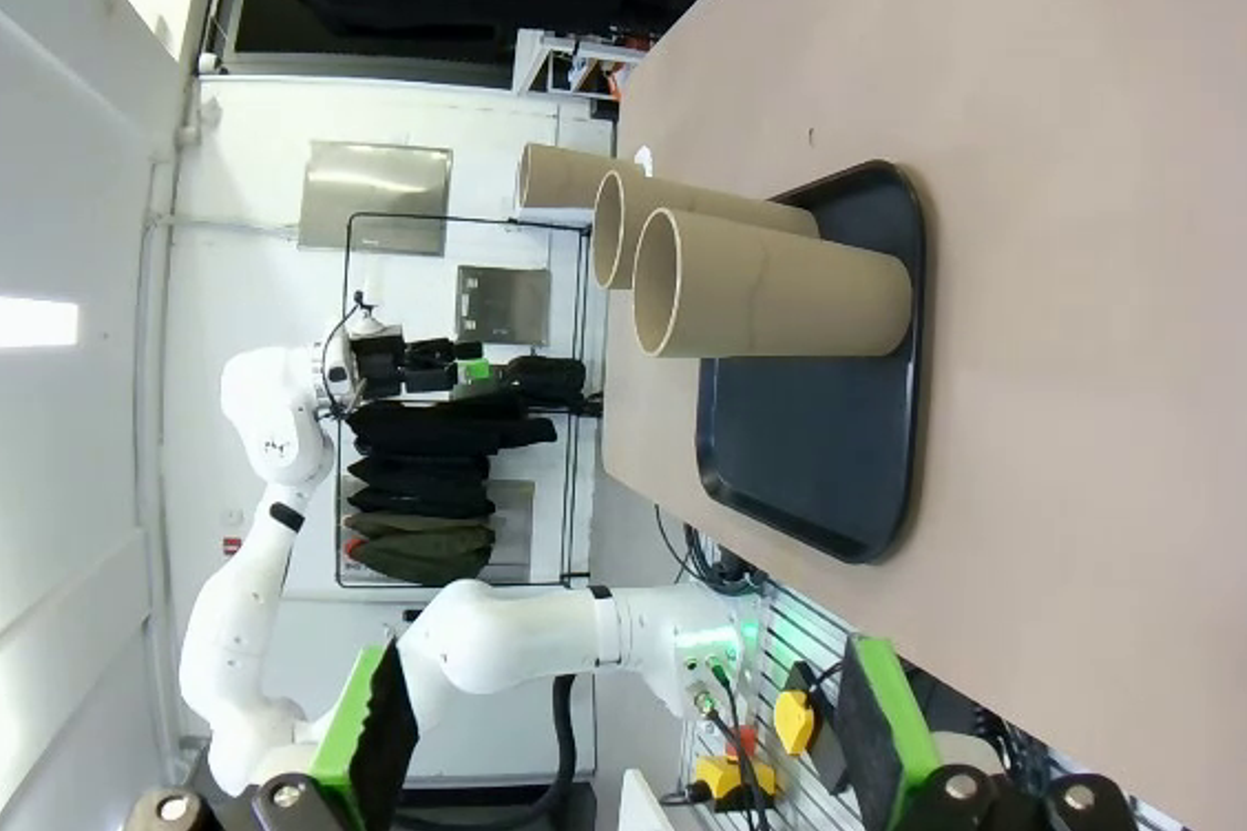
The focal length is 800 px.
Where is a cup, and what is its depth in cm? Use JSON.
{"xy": [724, 288], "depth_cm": 41.9}
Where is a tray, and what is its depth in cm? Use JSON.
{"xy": [803, 438], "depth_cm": 60.2}
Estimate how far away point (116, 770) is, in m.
3.152
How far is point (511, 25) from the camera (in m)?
2.272
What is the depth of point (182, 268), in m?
3.752
